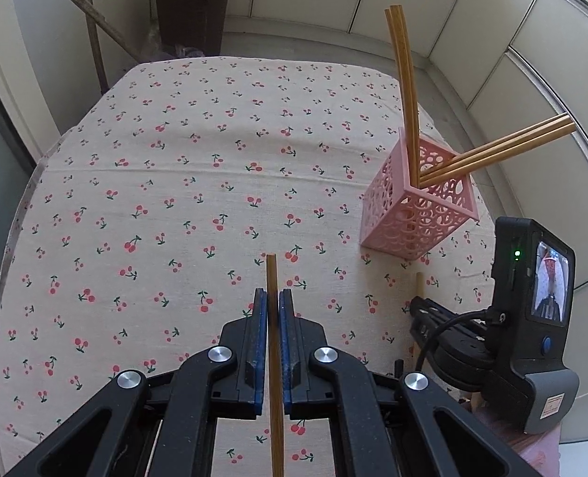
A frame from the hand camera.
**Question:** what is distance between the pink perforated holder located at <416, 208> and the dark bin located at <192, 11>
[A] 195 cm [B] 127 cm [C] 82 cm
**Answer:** C

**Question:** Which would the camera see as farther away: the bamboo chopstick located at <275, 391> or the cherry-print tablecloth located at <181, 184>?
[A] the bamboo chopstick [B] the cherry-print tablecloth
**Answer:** B

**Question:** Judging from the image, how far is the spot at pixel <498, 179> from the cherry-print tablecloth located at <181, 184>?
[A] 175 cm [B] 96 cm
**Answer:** B

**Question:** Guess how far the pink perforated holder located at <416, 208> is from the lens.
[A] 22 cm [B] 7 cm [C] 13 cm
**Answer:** A

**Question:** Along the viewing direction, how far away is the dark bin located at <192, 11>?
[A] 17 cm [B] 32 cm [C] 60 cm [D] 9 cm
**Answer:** C

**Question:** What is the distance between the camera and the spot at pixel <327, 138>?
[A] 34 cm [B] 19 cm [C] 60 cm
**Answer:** A

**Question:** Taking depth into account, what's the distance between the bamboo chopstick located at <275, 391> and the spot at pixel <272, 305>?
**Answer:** 4 cm

